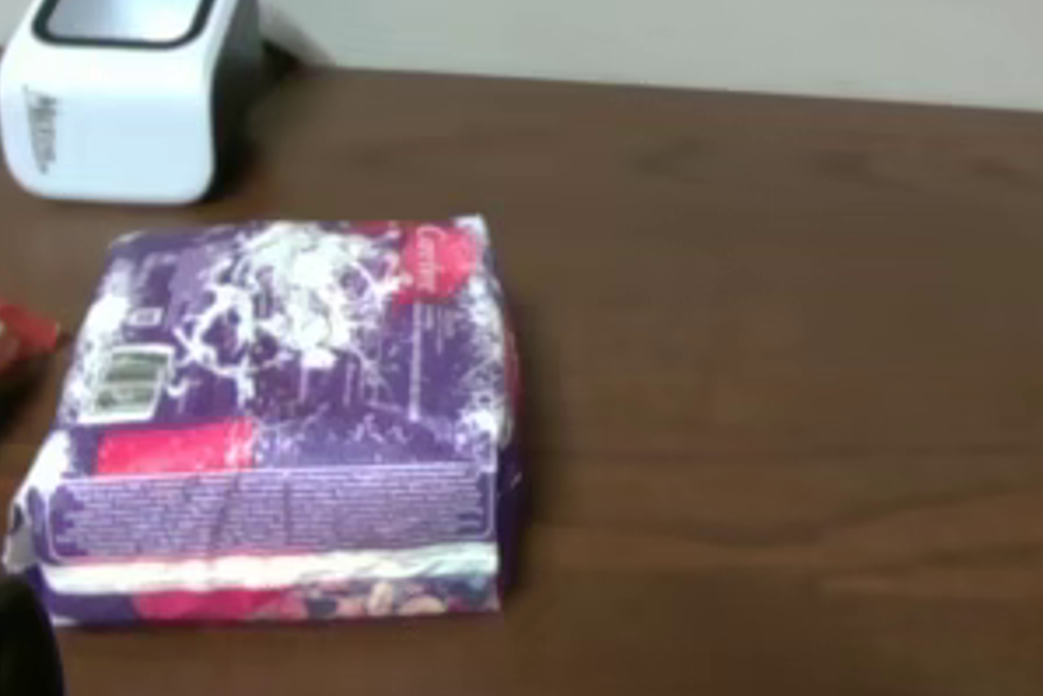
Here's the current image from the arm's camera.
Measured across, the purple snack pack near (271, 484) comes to 11.1 centimetres.
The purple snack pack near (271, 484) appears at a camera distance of 27.0 centimetres.
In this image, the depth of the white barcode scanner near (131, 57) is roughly 45.5 centimetres.
